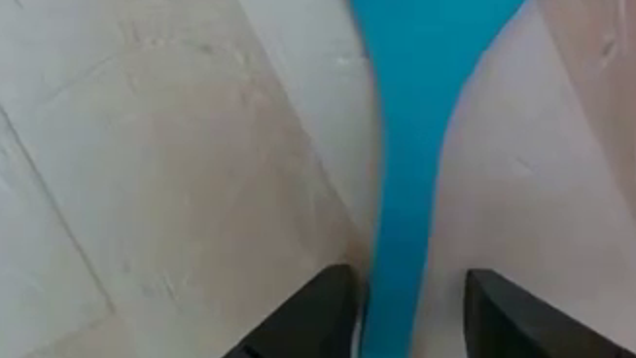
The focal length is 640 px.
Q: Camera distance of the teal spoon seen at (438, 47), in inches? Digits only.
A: 4.1
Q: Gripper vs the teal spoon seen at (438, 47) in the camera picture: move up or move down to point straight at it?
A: up
